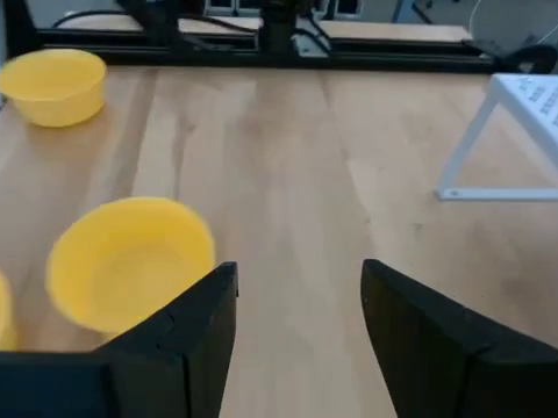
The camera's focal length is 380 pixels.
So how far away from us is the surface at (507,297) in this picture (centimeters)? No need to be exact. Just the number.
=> 34
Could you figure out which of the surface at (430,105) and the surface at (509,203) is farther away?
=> surface at (430,105)
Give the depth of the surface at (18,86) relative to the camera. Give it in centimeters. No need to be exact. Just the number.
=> 42
